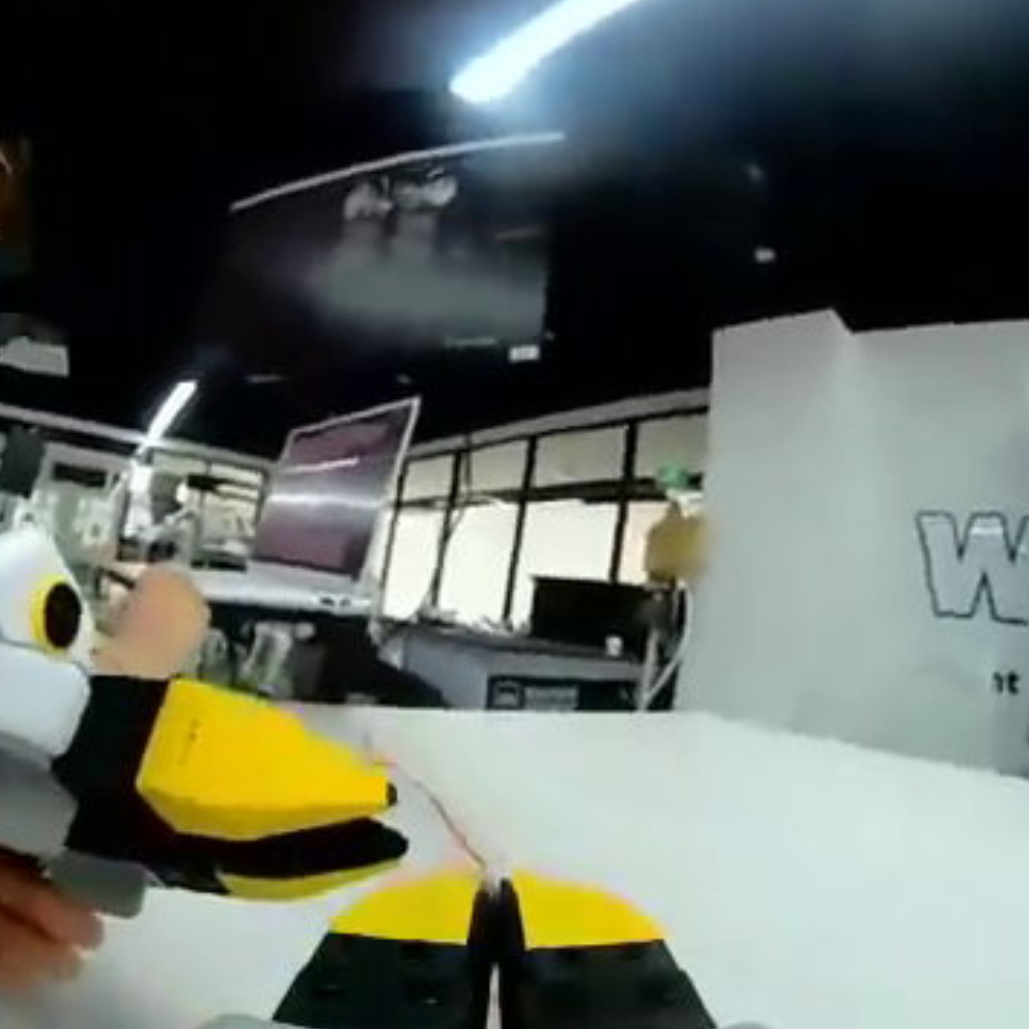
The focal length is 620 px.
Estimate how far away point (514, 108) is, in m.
1.923
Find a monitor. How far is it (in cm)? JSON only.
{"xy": [337, 468], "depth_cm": 79.5}
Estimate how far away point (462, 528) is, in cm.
539.2
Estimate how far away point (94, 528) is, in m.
4.957
